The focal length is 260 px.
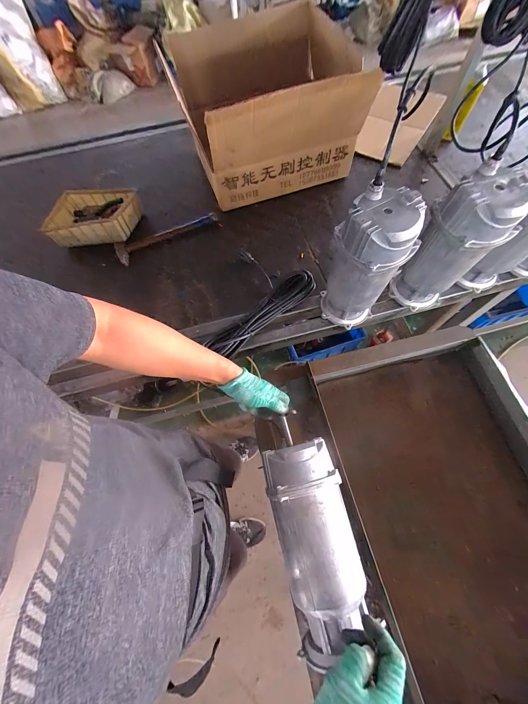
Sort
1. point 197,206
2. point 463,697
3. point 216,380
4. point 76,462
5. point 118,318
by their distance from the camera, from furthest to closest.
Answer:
point 197,206, point 463,697, point 216,380, point 118,318, point 76,462

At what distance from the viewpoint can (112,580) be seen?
215 millimetres

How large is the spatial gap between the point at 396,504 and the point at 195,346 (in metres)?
0.630

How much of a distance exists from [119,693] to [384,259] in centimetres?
57.6

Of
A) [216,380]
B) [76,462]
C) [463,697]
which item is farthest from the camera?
[463,697]

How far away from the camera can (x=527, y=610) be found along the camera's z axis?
54.6cm

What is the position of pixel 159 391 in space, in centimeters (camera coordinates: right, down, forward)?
(-56.2, 21.6, 141.2)

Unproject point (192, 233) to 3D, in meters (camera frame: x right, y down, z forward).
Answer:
(-0.226, -0.376, 0.831)

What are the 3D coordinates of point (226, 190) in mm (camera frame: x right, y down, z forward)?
(-117, -501, 813)

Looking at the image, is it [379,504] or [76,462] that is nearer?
[76,462]

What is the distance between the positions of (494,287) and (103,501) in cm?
99.3

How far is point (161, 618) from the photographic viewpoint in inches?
9.96

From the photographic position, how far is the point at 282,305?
66.8 centimetres

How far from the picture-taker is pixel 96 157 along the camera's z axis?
1004 mm

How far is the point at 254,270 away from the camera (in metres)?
0.770

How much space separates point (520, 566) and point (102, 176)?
5.703ft

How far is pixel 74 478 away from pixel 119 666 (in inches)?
5.96

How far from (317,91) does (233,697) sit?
1.966 m

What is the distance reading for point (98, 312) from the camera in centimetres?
37.3

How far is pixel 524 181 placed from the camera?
16.88 inches

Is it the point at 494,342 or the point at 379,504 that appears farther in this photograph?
the point at 494,342

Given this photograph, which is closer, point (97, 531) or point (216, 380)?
point (97, 531)

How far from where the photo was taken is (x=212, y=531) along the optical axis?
1.209ft
